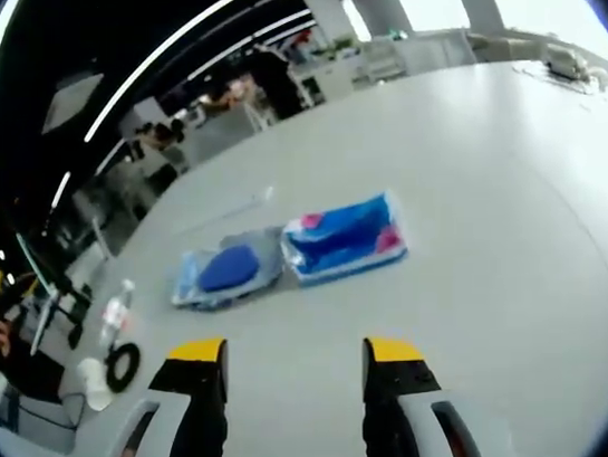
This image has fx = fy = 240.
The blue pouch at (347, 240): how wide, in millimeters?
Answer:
134 mm
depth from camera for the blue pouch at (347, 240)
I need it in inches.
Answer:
10.3 in
